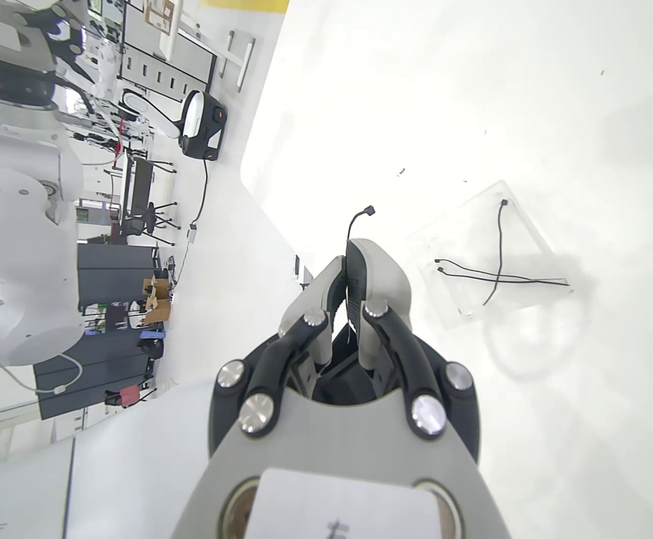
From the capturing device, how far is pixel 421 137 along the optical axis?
0.261 meters

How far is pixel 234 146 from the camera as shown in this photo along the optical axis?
95.55 inches

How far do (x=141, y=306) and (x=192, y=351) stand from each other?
1.479 m

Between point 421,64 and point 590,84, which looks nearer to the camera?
point 590,84

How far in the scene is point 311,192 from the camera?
391mm

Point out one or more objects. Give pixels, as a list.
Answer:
- thin black zip tie [368,209]
- clear flat tray [531,229]

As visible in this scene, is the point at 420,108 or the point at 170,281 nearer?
the point at 420,108

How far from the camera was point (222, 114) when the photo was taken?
8.451 feet

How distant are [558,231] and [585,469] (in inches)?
6.81

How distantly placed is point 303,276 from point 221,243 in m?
1.641

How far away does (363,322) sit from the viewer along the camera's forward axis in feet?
0.282

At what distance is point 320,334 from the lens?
82mm

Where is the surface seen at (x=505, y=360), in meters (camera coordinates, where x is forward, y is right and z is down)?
(0.197, 0.138, 0.094)

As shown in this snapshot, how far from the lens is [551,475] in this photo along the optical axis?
0.569 ft

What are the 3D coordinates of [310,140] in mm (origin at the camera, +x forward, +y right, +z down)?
(403, -64, -199)

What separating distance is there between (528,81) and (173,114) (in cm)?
421.4

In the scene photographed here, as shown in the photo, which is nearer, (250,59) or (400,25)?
(400,25)

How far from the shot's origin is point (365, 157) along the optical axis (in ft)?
1.031
